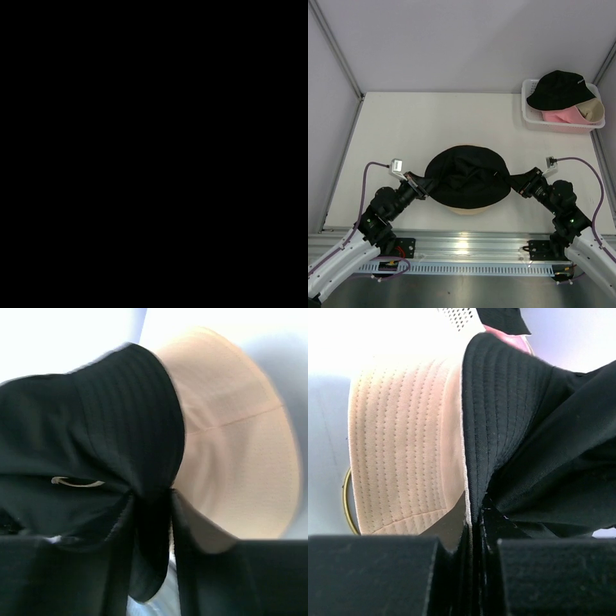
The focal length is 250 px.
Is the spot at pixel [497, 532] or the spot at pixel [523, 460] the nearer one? spot at pixel [497, 532]
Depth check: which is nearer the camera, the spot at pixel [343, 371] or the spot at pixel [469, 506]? spot at pixel [469, 506]
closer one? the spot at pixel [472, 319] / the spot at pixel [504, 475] spot at pixel [504, 475]
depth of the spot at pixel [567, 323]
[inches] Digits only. 30.3
